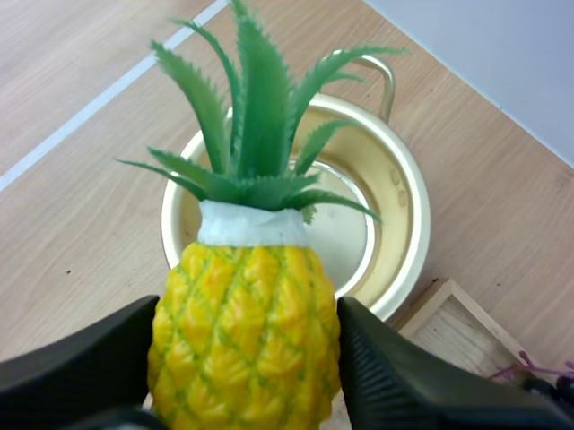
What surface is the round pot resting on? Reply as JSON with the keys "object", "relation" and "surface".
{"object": "round pot", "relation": "on", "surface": "wood-look surface"}
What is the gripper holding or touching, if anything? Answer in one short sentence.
The gripper is holding a yellow toy pineapple with green leaves.
Is the point at (363, 120) nearer to the camera than the point at (487, 57), or the other way round? Answer in JSON.
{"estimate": "point at (363, 120)"}
Guess how far the point at (183, 374) is from the lens. Use millimeters. Answer in JSON.
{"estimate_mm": 86}
Depth comparison between the pot at (395, 205) and the pineapple at (246, 331): which is farther? Answer in JSON.
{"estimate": "pot"}
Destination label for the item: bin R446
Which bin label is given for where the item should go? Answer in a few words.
Bin R446
Estimate the true distance between the point at (152, 52) and the pot at (395, 205). Use millimeters. Answer in JSON.
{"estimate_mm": 267}
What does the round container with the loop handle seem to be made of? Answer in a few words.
Gold-coloured metal
